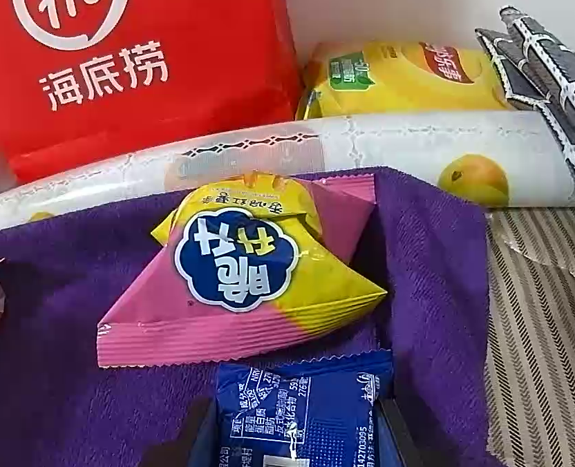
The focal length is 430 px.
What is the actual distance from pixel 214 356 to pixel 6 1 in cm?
24.9

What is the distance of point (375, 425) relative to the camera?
0.100 meters

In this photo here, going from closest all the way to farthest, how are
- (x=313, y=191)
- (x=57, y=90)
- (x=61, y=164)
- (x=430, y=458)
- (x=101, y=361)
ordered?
(x=430, y=458) < (x=101, y=361) < (x=313, y=191) < (x=57, y=90) < (x=61, y=164)

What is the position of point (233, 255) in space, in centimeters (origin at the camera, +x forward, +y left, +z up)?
(13.4, 1.7, -0.7)

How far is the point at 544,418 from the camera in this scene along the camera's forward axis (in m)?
0.131

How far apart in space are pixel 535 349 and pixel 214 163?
0.576ft

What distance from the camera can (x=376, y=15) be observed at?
0.303m

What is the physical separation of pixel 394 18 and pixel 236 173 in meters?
0.203

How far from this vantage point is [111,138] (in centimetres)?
26.4

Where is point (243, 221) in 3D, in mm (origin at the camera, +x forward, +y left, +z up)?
(138, 14, 4)

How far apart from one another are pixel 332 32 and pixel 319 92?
0.322ft

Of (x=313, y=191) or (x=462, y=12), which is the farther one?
(x=462, y=12)

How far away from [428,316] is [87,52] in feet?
0.771

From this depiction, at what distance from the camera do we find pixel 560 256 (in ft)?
0.622

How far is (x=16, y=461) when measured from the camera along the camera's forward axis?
143 mm

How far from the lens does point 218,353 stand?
140mm

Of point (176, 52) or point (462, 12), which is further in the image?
point (462, 12)

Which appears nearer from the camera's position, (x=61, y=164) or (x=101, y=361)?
(x=101, y=361)

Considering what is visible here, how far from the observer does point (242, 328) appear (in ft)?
0.458

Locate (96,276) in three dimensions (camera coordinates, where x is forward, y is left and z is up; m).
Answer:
(0.216, 0.105, -0.021)

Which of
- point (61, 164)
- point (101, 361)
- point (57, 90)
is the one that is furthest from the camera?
point (61, 164)

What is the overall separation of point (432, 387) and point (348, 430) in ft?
0.108

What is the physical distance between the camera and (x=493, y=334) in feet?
0.537
